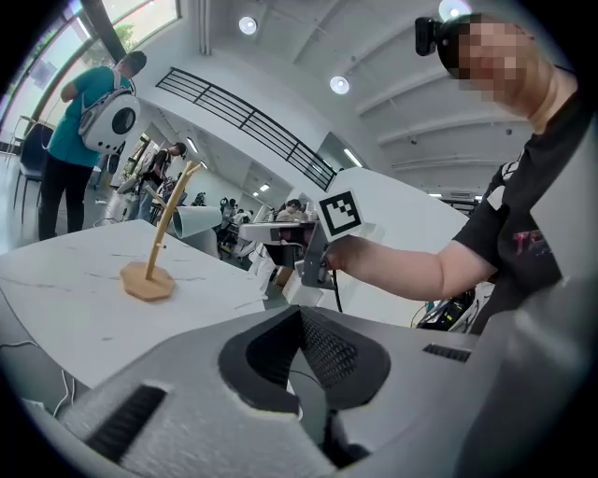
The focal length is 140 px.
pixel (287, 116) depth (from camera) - 3.24 meters
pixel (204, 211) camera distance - 0.33 meters
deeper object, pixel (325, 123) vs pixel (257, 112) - pixel (325, 123)
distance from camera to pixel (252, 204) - 5.24 meters
